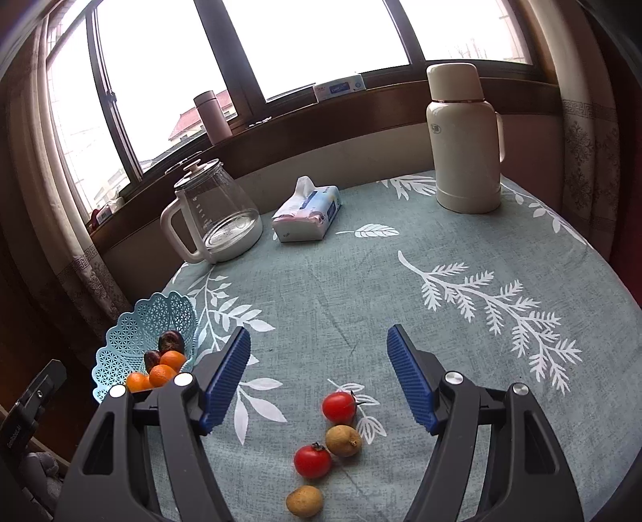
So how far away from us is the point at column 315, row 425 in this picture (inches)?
about 7.3 in

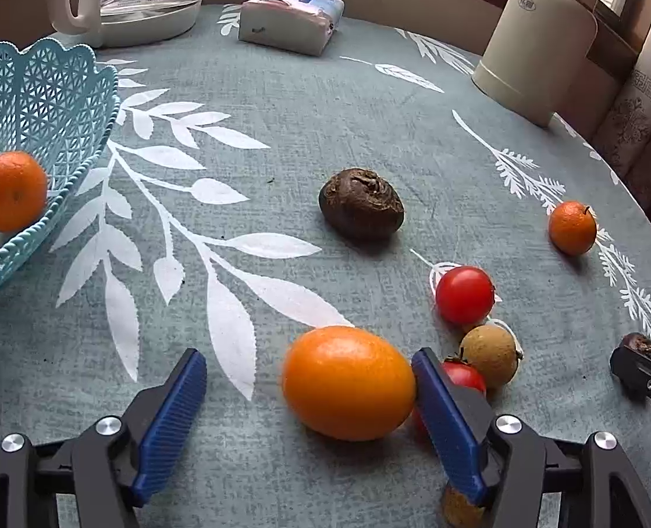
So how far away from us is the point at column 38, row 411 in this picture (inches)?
about 3.5 in

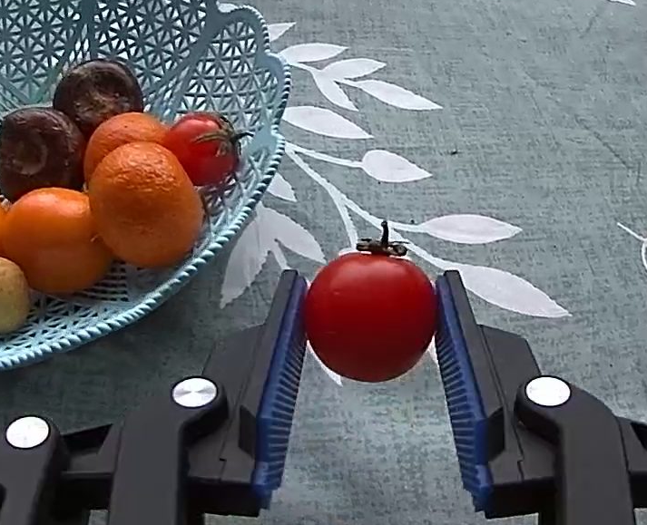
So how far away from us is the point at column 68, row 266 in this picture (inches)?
about 6.8 in

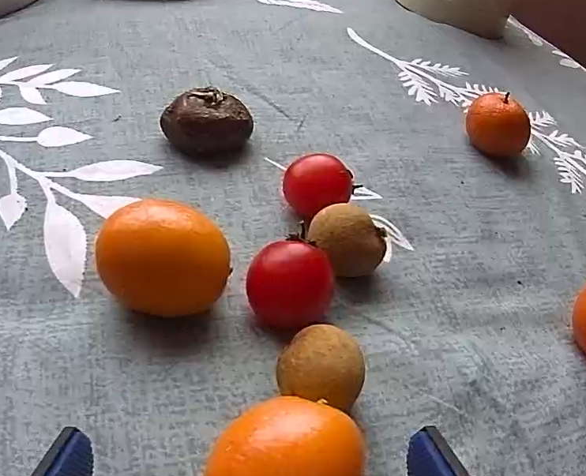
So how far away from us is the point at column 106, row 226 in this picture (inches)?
about 5.7 in

